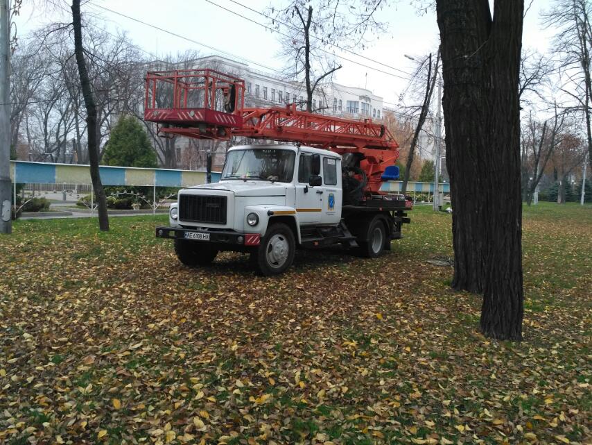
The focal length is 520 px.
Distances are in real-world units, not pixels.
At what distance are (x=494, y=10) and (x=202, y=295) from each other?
5.37 metres

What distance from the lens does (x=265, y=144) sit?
1028 centimetres

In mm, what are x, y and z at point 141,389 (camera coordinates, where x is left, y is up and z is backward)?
(1361, -1462, -4531)

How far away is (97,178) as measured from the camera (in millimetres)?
14281

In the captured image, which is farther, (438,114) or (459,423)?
(438,114)

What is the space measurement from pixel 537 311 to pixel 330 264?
4.39m

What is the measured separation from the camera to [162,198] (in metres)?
26.5

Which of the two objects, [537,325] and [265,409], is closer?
[265,409]

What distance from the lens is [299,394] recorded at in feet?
15.0

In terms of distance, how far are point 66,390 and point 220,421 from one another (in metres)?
1.43

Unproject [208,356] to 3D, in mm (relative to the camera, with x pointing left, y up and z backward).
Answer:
(901, -1374, -5297)

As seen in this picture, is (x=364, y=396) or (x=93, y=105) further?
(x=93, y=105)

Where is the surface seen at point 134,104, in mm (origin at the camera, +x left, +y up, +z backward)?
(13116, 9590, -41969)

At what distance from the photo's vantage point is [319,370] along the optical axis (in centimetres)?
506

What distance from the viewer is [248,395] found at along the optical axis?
4.49 m

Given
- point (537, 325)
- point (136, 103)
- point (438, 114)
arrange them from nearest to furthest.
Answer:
point (537, 325) → point (438, 114) → point (136, 103)

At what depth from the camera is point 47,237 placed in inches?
512

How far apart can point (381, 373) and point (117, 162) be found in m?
35.7

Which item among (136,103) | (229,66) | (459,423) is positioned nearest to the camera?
(459,423)

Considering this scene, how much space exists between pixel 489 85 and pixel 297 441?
457 centimetres

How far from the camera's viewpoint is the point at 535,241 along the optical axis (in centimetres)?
1628

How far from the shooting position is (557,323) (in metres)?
7.03

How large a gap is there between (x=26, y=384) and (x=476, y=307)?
5879mm
